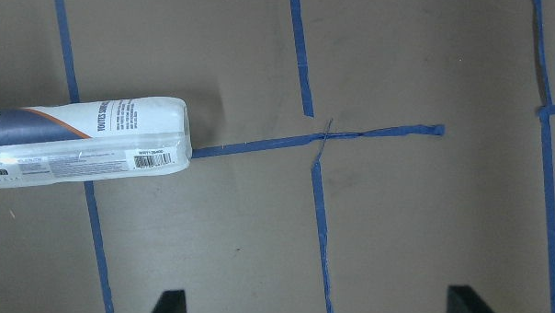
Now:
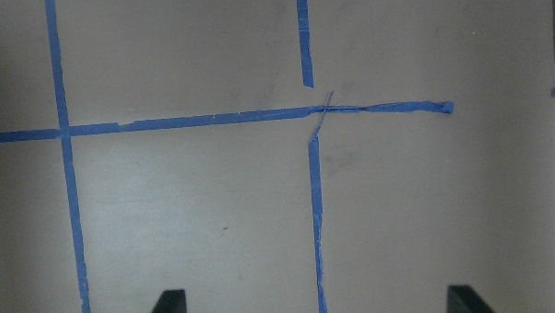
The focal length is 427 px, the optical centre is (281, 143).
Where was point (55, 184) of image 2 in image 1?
[79, 216]
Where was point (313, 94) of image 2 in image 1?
[314, 123]
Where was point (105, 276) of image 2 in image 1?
[128, 298]
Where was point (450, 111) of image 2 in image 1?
[442, 133]
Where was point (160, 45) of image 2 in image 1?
[170, 84]
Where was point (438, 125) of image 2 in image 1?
[431, 146]
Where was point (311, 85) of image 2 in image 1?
[311, 114]
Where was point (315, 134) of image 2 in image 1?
[317, 160]
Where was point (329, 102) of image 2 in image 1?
[328, 130]
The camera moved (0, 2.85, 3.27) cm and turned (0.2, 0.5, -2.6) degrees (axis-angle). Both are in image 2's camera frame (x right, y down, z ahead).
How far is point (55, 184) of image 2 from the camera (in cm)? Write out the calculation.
In image 1: (79, 216)
Lens distortion: small
With the camera's turn undone = (79, 216) rotated by (-0.2, -0.5, 2.6) degrees = (71, 208)
Parallax in y = 208 - 184 = 24 px
Pixels from centre = 208 - 143 = 65 px
Depth = (focal length * move down - pixels from centre * move ahead) / parallax = (427 * 2.85 - 65 * 3.27) / 24 = (1216.95 - 212.55) / 24 = 1004.4 / 24 = 41.9 cm
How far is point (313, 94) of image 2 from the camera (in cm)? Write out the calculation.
In image 1: (314, 123)
Lens distortion: small
With the camera's turn undone = (314, 123) rotated by (-0.2, -0.5, 2.6) degrees = (311, 126)
Parallax in y = 126 - 94 = 32 px
Pixels from centre = 126 - 143 = -17 px
Depth = (focal length * move down - pixels from centre * move ahead) / parallax = (427 * 2.85 - (-17) * 3.27) / 32 = (1216.95 - (-55.59)) / 32 = 1272.54 / 32 = 39.8 cm
